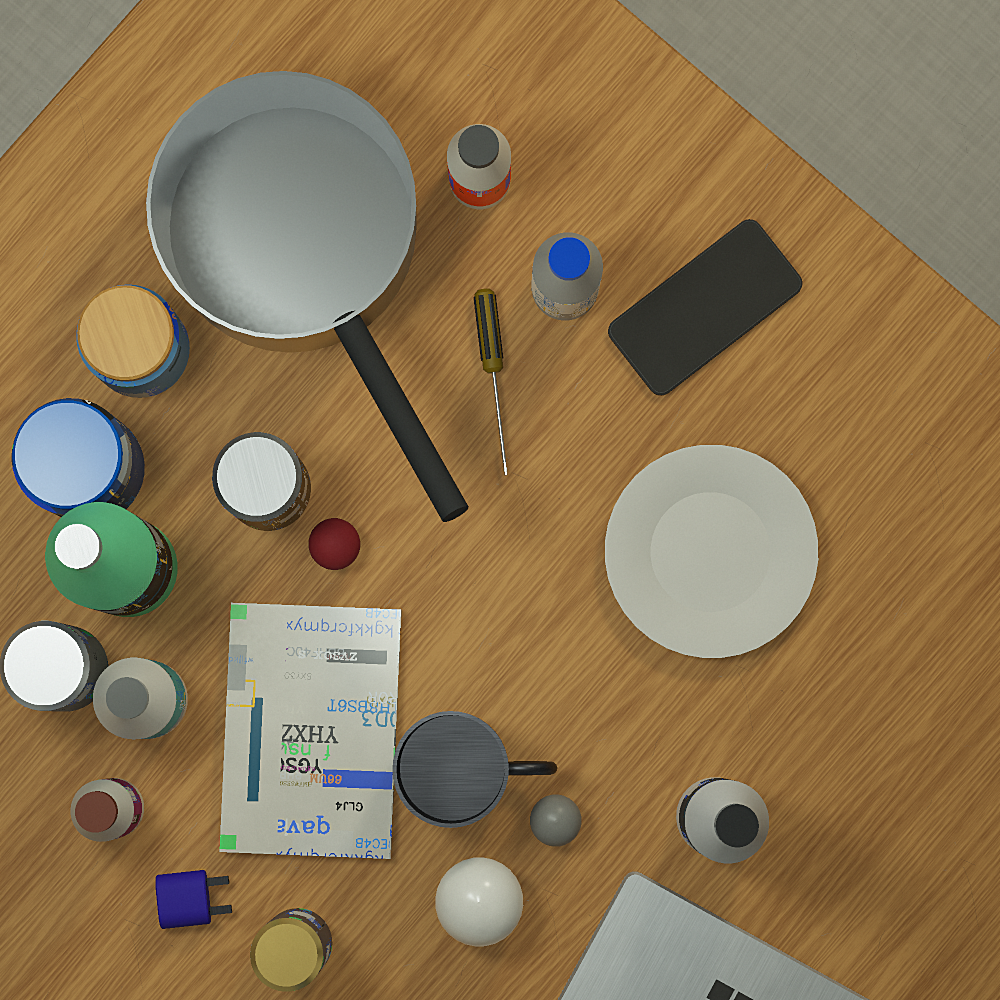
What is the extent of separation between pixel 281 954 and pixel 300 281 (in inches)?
20.64

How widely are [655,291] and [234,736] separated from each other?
471mm

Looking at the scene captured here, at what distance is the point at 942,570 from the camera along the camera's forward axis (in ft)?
8.148

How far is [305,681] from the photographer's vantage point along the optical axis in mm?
2464

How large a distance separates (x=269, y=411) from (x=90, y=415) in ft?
0.595

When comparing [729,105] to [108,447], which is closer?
[108,447]

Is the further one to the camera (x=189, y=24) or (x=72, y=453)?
(x=189, y=24)

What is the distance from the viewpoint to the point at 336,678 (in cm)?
246.4

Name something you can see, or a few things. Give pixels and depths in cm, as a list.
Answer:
- can (52, 666): 235.7 cm
- bottle (140, 698): 233.0 cm

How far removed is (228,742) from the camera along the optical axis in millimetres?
2461

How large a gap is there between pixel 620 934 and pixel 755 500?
0.347 meters

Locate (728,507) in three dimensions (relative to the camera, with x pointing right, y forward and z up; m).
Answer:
(0.176, 2.483, -0.006)

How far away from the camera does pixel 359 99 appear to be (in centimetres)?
239.3

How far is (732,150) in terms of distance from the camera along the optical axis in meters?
2.506

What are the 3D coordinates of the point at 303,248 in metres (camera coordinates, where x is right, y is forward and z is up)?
(-0.152, 2.497, 0.195)

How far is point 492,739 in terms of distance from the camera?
97.26 inches

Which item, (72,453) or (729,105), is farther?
(729,105)

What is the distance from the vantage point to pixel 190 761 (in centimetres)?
247.3
